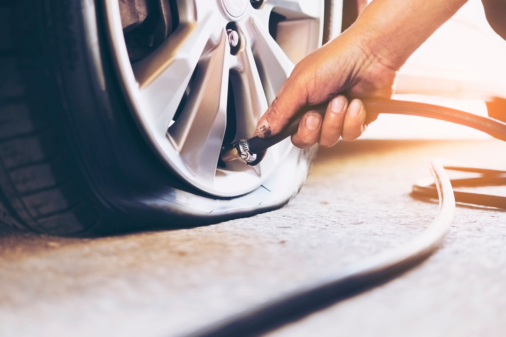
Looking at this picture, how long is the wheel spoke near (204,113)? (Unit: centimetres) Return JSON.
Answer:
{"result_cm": 15.6}
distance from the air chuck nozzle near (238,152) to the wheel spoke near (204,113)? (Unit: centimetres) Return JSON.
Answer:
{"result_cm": 6.4}
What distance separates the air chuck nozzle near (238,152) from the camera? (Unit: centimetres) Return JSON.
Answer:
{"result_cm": 59.7}
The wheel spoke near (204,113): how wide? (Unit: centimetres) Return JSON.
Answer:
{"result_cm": 4.6}
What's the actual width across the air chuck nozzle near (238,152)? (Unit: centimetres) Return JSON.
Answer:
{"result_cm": 2.0}
